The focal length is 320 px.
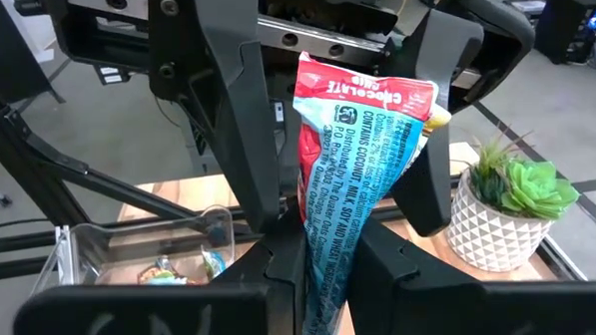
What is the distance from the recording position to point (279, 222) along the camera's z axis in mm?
86

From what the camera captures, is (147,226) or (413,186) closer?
(413,186)

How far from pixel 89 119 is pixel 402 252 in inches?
116.99

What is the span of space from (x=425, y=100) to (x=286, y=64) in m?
0.075

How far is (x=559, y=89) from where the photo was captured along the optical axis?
252.0cm

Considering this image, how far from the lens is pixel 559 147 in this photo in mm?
2001

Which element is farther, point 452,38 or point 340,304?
point 452,38

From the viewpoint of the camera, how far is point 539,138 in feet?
6.816

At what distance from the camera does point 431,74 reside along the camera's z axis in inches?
4.53

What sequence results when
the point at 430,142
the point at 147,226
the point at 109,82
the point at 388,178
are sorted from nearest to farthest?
the point at 388,178 < the point at 430,142 < the point at 147,226 < the point at 109,82

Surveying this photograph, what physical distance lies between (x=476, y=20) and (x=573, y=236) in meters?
1.880

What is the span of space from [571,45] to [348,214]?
3.631 m

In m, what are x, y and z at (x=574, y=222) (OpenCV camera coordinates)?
(1.344, 0.269, 1.568)

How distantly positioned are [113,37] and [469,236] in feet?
1.699

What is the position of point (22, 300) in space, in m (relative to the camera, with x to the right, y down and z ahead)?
(-1.189, 0.576, 1.400)

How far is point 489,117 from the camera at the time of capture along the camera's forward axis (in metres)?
2.274

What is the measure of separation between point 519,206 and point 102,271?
25.28 inches

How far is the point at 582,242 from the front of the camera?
1485 millimetres

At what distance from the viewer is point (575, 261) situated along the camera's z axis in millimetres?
1411

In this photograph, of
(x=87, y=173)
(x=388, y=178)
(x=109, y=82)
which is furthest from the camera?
(x=109, y=82)

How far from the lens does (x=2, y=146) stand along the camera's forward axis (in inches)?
15.12

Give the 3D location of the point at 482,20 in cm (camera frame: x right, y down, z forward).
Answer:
(7.4, -5.9, 12.9)

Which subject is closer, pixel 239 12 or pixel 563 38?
pixel 239 12
